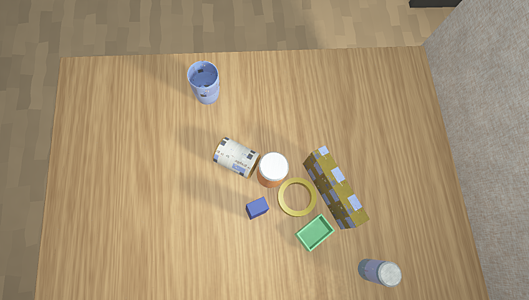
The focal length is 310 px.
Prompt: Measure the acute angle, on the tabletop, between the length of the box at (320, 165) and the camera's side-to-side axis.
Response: 61 degrees

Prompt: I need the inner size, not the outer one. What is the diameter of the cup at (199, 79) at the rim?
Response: 76 millimeters

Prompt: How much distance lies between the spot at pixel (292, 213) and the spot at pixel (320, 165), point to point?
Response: 154 millimeters

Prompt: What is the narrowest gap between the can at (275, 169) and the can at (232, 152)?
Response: 7 millimeters

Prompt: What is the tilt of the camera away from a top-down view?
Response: 17 degrees

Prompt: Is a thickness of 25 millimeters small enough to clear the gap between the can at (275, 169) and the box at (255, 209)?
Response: Yes

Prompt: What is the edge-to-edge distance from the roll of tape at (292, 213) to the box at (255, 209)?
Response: 41 millimeters

